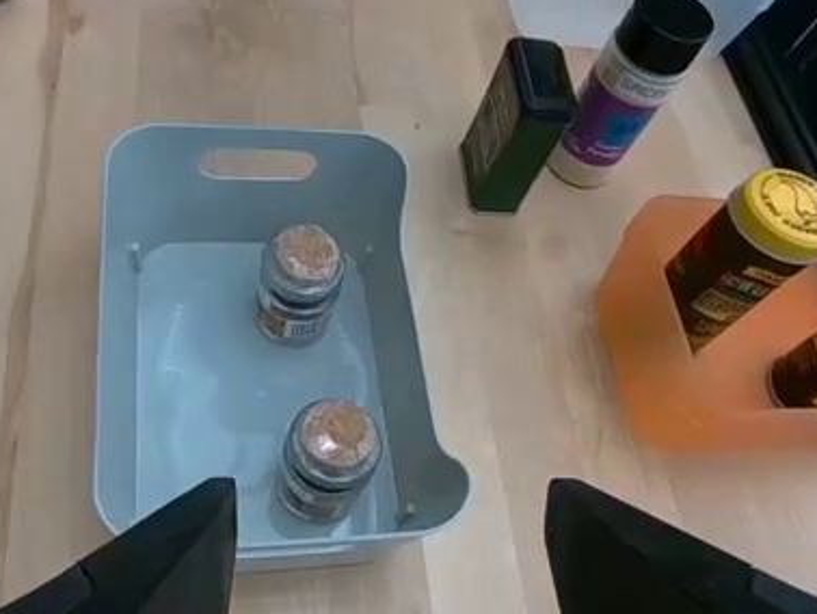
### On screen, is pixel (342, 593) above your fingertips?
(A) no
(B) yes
(A) no

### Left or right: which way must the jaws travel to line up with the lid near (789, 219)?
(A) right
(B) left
(A) right

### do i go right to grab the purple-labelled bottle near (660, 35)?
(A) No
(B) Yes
(B) Yes

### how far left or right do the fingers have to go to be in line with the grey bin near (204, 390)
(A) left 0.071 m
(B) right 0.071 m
(A) left 0.071 m

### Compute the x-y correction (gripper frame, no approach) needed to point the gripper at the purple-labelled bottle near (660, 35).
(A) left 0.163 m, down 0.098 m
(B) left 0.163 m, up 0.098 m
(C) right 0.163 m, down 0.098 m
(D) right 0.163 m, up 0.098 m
(D) right 0.163 m, up 0.098 m

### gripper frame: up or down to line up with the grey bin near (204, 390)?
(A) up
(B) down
(B) down

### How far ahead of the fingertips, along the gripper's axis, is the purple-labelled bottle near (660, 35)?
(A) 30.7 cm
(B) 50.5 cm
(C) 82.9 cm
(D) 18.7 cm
(A) 30.7 cm

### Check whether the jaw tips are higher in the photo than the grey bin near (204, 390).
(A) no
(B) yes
(A) no

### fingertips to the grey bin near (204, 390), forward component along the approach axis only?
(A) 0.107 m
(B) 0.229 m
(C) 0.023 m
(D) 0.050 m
(B) 0.229 m

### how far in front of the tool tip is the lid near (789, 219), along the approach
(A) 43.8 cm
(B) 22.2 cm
(B) 22.2 cm

